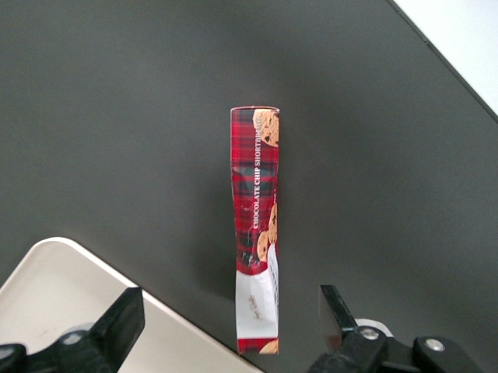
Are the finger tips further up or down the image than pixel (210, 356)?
In the image, the finger tips appear further up.

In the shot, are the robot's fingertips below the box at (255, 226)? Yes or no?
Yes.

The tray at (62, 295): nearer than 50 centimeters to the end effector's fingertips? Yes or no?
Yes.

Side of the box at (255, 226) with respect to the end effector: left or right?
The box at (255, 226) is positioned to the gripper's right.

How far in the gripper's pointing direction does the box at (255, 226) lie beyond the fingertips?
The forward offset of the box at (255, 226) from the gripper's fingertips along the gripper's axis is 10.4 centimeters.

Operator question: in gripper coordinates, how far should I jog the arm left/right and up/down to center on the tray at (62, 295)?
To center the tray at (62, 295) on the tool axis, the gripper moves 21.8 centimeters to the left and 10.9 centimeters down.

